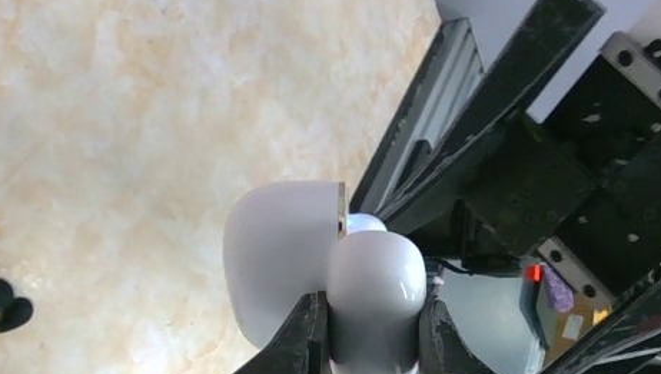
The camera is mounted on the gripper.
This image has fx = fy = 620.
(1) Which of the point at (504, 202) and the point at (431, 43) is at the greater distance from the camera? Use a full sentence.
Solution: Between the point at (504, 202) and the point at (431, 43), the greater distance from the camera belongs to the point at (431, 43).
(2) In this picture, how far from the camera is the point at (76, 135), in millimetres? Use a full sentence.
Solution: Judging by eye, the point at (76, 135) is 324 millimeters from the camera.
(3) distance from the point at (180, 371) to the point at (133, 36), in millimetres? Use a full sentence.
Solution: The point at (180, 371) and the point at (133, 36) sit about 196 millimeters from each other.
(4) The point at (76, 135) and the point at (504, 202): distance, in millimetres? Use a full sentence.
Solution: The Euclidean distance from the point at (76, 135) to the point at (504, 202) measures 215 millimeters.
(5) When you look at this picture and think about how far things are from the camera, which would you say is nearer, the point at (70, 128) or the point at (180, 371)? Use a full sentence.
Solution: Of the two, the point at (70, 128) and the point at (180, 371), the one nearest the camera is the point at (70, 128).
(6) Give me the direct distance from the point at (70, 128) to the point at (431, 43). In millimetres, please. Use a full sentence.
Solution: As the crow flies, the point at (70, 128) to the point at (431, 43) is 500 millimeters.
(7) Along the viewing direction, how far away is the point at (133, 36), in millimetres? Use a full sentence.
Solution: Along the camera's viewing axis, the point at (133, 36) is 358 millimeters out.
